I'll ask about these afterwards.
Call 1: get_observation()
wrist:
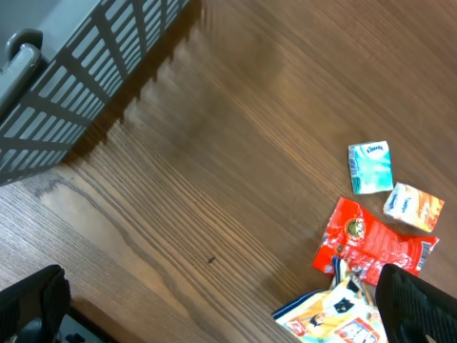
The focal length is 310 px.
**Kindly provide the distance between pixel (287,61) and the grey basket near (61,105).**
The distance is about 12.9 in.

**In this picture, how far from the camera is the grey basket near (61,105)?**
It's roughly 9.8 in from the lens.

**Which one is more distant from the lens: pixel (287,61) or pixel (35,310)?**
Pixel (287,61).

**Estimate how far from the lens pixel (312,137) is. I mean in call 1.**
About 18.3 in.

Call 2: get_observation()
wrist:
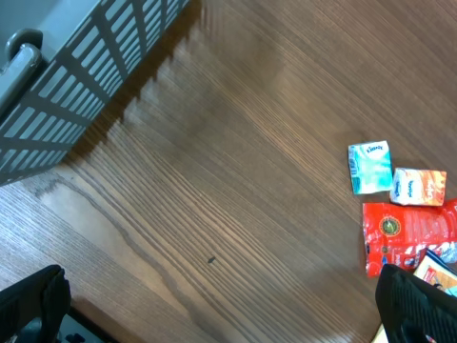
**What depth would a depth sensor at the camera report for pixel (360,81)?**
Roughly 18.5 in from the viewpoint.

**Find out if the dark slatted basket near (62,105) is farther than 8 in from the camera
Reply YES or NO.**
YES

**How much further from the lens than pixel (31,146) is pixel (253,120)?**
Pixel (253,120) is 7.5 in farther back.

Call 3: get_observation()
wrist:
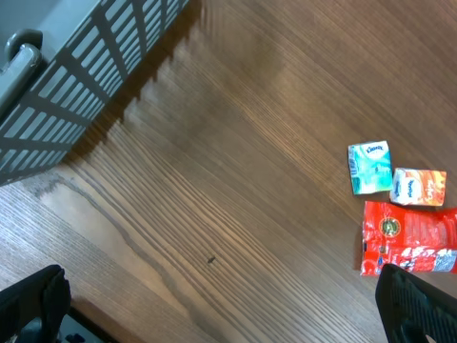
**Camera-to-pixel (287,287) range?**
Looks like 18.0 in.

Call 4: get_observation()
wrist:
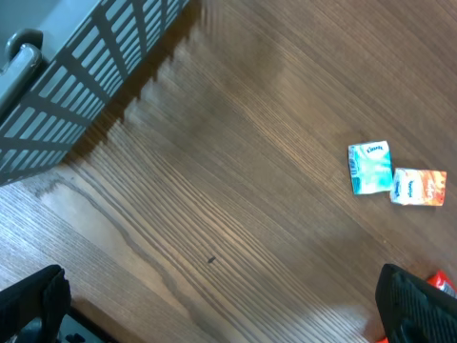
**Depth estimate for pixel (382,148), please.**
17.4 in or so.

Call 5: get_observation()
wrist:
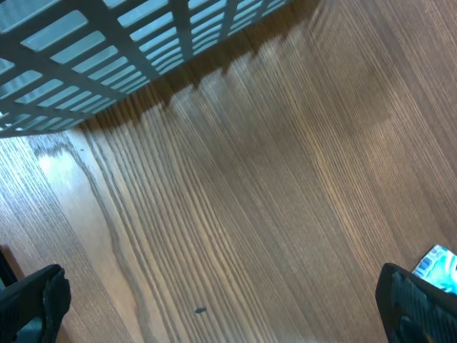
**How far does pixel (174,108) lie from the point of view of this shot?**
13.3 in, roughly.

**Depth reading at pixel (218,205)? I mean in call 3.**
About 17.3 in.

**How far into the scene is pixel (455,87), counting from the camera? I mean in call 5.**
About 13.7 in.

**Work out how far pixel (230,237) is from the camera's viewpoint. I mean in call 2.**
Approximately 17.5 in.

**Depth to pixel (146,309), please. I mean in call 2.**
I'd estimate 16.9 in.

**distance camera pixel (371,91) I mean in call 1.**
Pixel (371,91) sits about 18.9 in away.

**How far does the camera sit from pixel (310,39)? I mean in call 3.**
Roughly 18.0 in.

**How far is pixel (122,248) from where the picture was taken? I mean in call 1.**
Roughly 16.8 in from the viewpoint.

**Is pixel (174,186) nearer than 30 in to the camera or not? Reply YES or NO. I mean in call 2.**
YES

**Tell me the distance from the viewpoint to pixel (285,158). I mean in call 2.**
17.9 in or so.

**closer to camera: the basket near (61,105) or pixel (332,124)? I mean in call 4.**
The basket near (61,105) is the nearer one.

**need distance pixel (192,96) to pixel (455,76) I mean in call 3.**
I'd say 16.4 in.

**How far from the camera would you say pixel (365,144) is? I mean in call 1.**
It's about 17.8 in away.

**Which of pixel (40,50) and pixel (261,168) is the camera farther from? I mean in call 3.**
Pixel (261,168) is the farther one.

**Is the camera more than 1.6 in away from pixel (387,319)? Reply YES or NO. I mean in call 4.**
YES

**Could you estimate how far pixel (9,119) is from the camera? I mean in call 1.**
It's roughly 7.6 in from the lens.

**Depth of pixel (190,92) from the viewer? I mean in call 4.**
Looks like 17.1 in.

